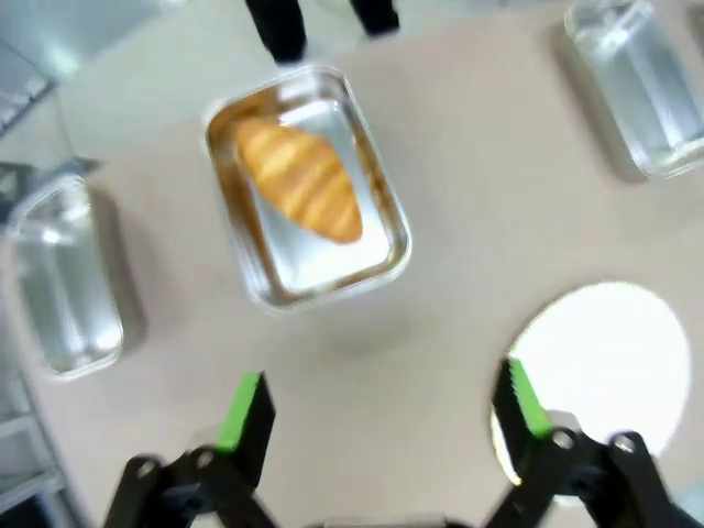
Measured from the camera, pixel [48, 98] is 1411 mm away.
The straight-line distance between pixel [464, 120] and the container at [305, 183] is 160 mm.
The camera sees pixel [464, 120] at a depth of 340 mm.
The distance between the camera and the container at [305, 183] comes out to 306 mm.
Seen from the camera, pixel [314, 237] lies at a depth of 347 mm.
